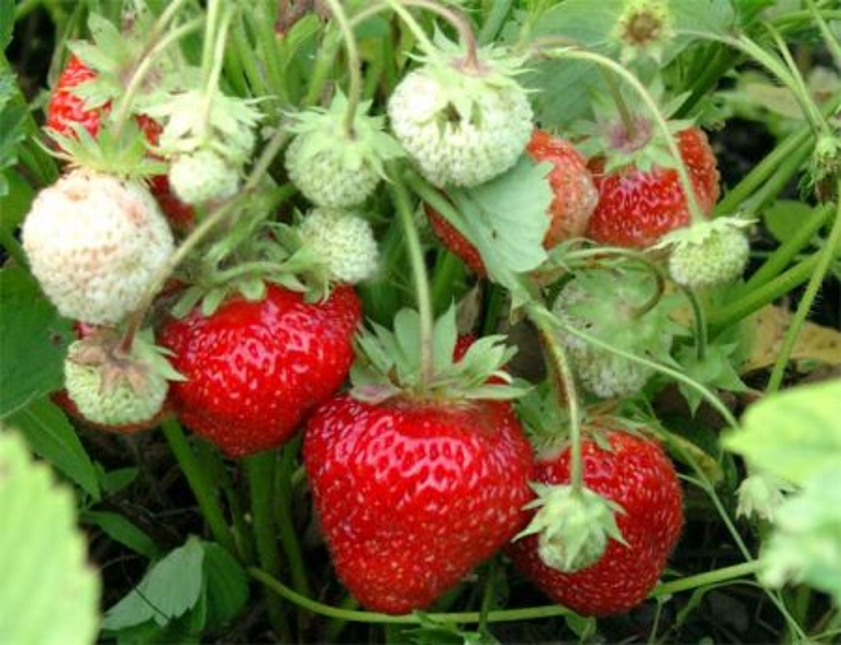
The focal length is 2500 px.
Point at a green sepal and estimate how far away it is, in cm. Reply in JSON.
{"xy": [449, 374], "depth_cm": 40.2}
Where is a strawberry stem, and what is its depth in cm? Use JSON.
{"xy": [499, 614], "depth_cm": 45.3}
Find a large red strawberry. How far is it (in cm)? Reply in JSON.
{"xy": [419, 464], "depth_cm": 39.8}
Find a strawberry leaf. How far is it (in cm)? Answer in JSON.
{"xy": [507, 219], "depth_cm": 39.2}
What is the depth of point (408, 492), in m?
0.40
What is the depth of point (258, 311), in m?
0.40
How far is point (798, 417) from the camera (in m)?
0.27
